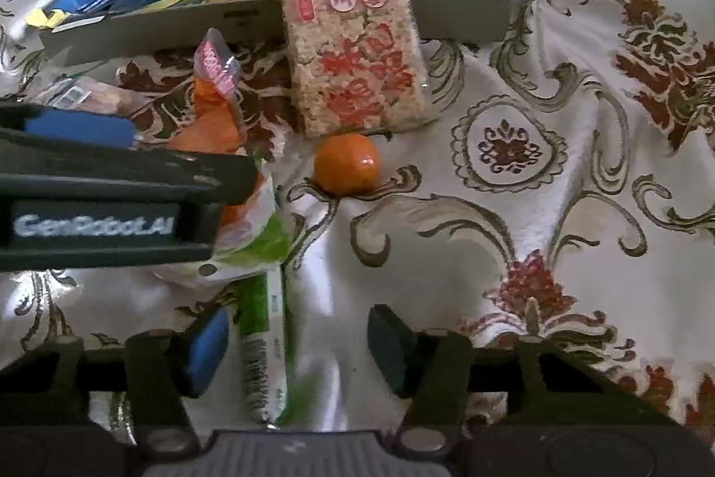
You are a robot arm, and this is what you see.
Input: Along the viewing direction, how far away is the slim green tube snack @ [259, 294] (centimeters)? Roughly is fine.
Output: About 17 centimeters.
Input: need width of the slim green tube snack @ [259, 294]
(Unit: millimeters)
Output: About 17 millimeters.
